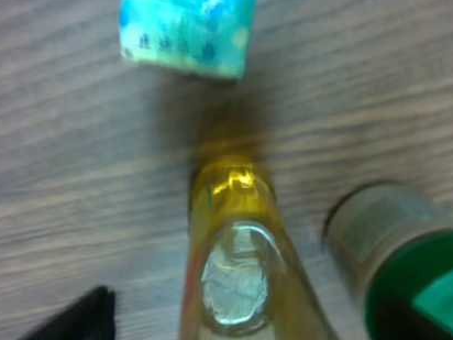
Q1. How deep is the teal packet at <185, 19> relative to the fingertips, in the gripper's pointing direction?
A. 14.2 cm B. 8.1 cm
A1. B. 8.1 cm

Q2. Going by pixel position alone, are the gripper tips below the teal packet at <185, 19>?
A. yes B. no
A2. A. yes

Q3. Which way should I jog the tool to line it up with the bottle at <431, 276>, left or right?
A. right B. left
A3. A. right

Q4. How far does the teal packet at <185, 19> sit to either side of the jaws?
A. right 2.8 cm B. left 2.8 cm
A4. B. left 2.8 cm

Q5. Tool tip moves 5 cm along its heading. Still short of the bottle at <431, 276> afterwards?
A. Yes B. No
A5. B. No

